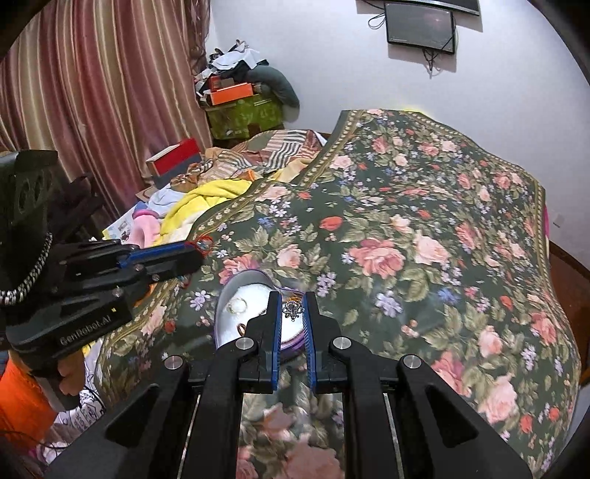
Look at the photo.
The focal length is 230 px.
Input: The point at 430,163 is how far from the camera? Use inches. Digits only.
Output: 20.2
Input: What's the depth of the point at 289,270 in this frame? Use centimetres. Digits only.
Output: 27.3
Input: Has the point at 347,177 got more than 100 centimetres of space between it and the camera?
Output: No
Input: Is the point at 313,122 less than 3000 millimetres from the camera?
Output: Yes
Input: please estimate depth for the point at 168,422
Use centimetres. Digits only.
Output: 4.2
